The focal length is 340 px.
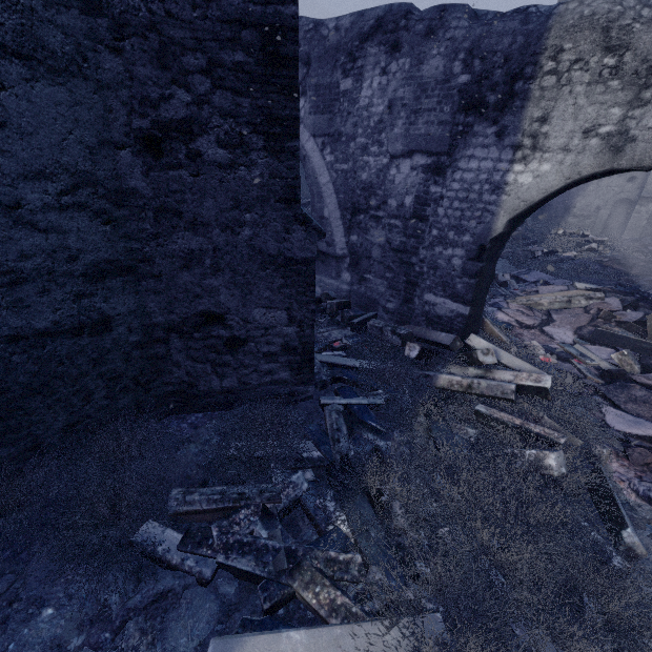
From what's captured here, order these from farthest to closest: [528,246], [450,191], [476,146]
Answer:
[528,246] → [450,191] → [476,146]

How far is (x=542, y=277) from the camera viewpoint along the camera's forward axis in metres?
9.31

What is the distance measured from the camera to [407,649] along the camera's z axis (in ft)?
6.73

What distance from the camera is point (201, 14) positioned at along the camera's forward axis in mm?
2462

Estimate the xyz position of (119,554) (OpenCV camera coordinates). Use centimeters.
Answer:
(-154, 170, 251)

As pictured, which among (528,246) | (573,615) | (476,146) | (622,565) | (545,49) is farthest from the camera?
(528,246)

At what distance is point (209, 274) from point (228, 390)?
1442mm

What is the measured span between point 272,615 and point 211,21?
426 cm

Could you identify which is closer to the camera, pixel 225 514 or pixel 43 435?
pixel 225 514

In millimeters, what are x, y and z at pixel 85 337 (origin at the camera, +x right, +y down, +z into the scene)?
(-2145, 97, 3001)

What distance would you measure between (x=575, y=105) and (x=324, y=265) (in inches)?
166

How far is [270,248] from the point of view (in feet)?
10.9

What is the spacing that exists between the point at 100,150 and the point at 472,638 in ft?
13.6

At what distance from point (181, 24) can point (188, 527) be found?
12.4ft

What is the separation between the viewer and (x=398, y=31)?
4393 mm

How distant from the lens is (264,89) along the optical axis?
2.74 meters

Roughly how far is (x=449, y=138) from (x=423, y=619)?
486cm

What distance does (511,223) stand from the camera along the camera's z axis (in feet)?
14.1

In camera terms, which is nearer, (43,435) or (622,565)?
(622,565)

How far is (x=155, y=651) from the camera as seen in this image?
2.11m

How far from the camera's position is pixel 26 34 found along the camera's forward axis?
2141 millimetres

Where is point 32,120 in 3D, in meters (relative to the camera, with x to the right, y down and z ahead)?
(-2.00, -1.40, 2.29)

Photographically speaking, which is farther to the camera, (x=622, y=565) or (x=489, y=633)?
(x=622, y=565)
